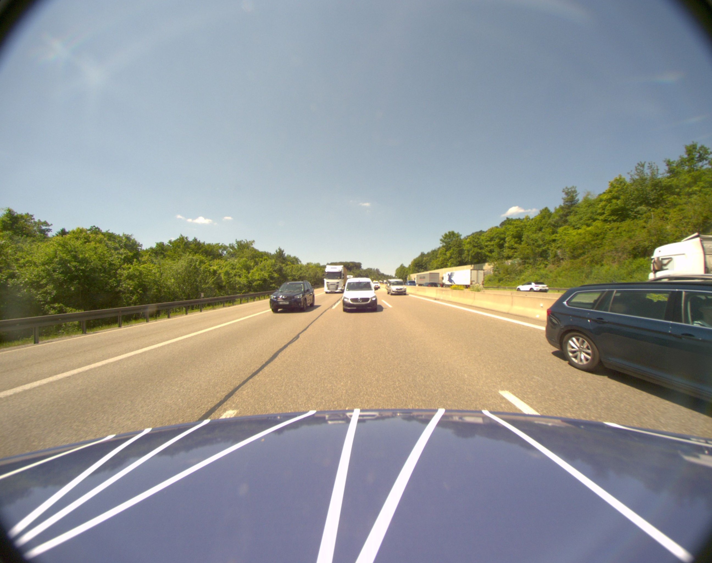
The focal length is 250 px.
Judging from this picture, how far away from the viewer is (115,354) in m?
6.35

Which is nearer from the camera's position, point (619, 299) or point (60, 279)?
point (619, 299)

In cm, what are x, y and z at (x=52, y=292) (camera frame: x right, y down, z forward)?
(-1512, 43, 1240)

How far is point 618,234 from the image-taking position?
34.8 metres

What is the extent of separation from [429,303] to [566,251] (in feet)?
129

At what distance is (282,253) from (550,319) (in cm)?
6294

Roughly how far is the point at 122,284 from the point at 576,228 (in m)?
65.0

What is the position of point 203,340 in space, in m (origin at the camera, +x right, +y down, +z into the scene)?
(-4.81, 1.74, 7.82)

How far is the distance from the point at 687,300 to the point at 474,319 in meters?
7.03

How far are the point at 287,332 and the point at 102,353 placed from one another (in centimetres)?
479

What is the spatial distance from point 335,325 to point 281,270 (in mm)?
45549

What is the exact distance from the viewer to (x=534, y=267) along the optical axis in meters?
48.7

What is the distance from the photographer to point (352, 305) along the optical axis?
12.4 metres

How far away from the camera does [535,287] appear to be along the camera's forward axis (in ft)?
102

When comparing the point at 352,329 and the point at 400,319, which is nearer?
the point at 352,329

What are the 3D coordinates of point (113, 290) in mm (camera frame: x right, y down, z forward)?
(-15519, 430, 15873)

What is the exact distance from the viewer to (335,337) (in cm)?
768

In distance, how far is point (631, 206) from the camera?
3792cm

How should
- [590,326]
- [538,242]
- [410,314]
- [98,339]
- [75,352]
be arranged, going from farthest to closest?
[538,242] > [410,314] > [98,339] > [75,352] > [590,326]

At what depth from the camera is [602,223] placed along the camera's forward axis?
124 ft

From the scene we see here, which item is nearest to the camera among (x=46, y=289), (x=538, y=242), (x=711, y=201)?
(x=46, y=289)

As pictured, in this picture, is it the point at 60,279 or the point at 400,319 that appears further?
the point at 60,279

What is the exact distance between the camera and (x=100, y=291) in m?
15.0
